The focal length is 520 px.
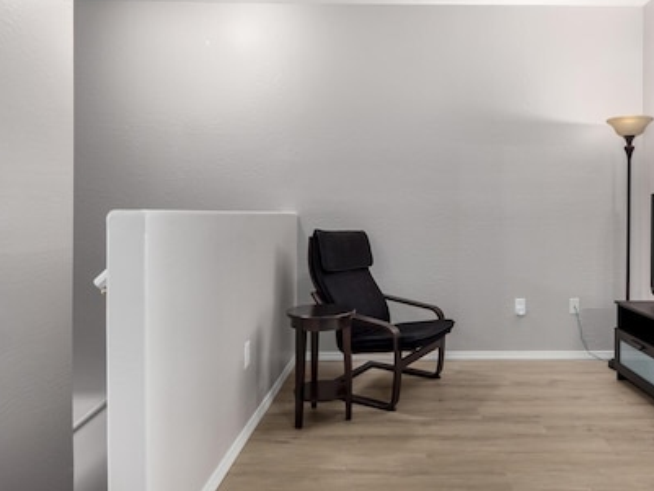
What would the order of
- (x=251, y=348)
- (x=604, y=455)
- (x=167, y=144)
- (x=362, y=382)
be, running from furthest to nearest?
(x=167, y=144)
(x=362, y=382)
(x=251, y=348)
(x=604, y=455)

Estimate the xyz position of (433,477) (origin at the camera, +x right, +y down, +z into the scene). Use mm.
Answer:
(449, 958, 2172)

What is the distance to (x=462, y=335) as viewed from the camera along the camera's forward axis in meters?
3.84

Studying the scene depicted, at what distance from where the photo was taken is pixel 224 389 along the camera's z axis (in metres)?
2.36

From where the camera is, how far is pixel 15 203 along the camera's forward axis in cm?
250

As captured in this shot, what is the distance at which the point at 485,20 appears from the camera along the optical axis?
3.67m

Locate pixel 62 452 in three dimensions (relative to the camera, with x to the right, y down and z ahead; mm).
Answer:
(-1299, 1029, 2888)

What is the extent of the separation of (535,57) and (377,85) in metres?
1.21

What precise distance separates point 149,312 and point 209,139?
262 centimetres

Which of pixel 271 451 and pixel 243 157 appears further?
pixel 243 157

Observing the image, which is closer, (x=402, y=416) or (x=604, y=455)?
(x=604, y=455)

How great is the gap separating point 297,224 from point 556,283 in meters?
2.00

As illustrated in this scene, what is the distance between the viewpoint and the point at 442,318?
11.3ft

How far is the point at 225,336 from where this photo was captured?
7.79 feet

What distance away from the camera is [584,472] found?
6.97ft

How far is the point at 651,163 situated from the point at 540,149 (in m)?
0.82

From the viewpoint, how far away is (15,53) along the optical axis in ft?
8.19

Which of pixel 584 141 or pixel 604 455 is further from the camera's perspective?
pixel 584 141

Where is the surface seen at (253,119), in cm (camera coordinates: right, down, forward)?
(-53, -94, 392)

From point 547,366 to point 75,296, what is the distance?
3460 mm

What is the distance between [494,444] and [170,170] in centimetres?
293

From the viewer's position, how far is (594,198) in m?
3.63

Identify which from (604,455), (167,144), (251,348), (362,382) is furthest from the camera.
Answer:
(167,144)
